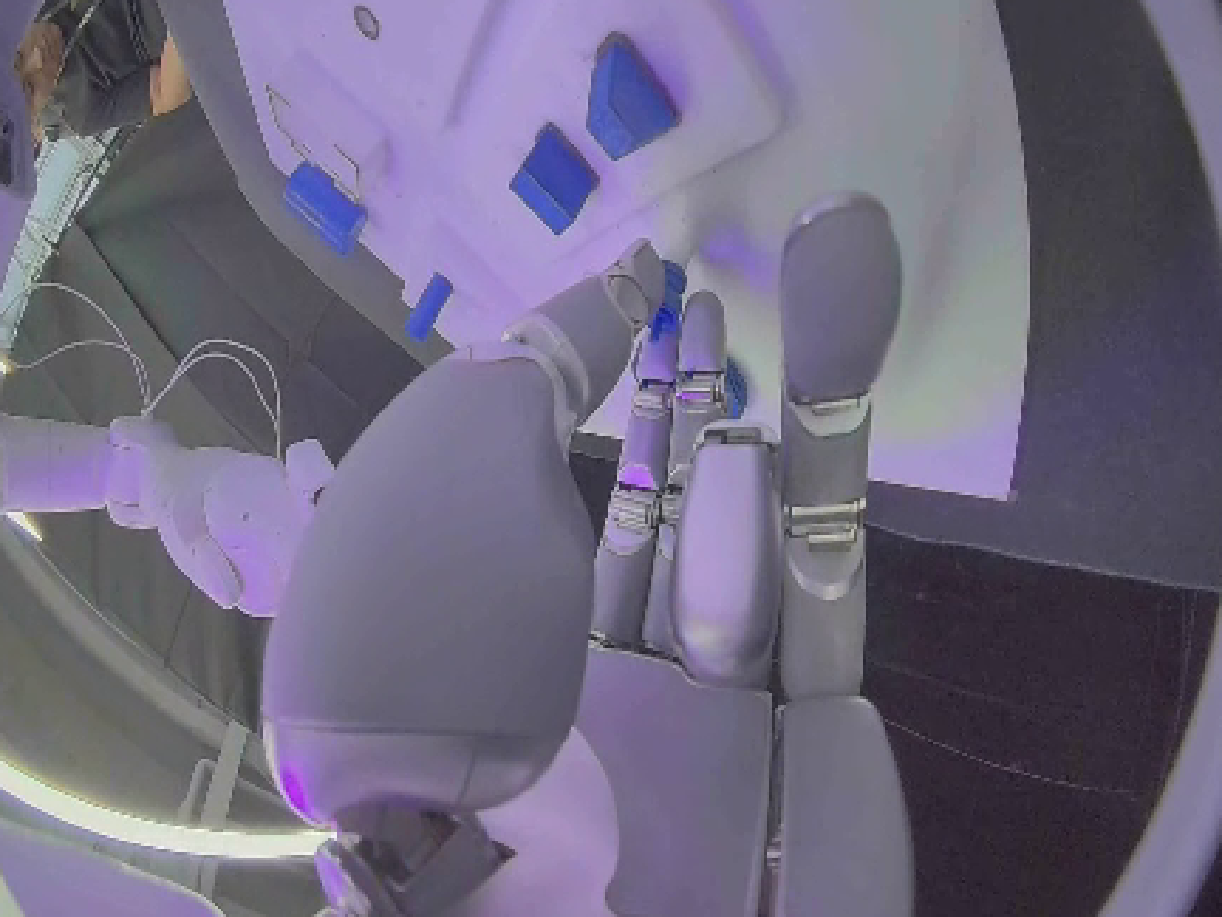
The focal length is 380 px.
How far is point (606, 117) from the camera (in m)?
0.075
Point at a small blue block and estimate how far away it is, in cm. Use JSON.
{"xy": [555, 179], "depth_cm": 10.6}
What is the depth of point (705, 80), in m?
0.072
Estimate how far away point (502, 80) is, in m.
0.105
